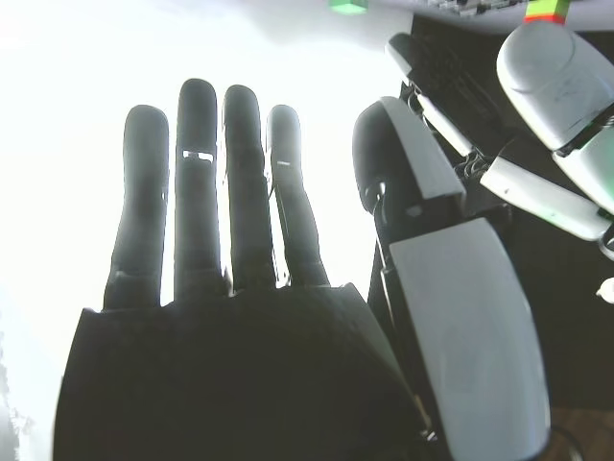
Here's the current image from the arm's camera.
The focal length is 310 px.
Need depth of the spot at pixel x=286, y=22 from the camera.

Somewhere near 325 mm.

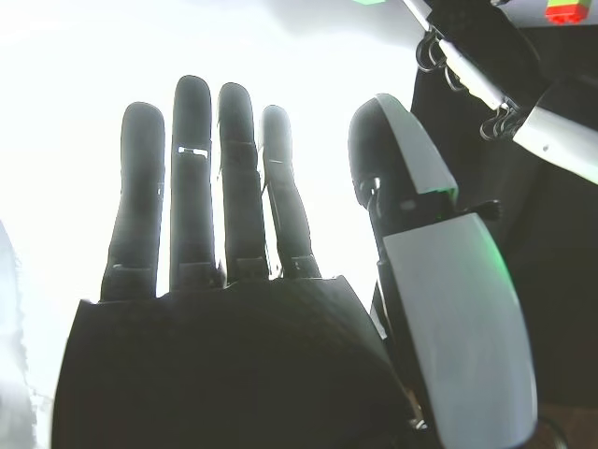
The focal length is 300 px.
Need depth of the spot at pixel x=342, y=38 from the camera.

Somewhere near 353 mm.

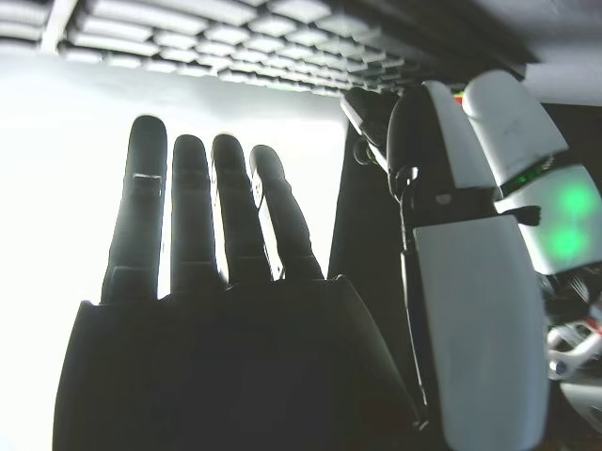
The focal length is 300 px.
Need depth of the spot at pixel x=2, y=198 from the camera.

Somewhere near 267 mm.

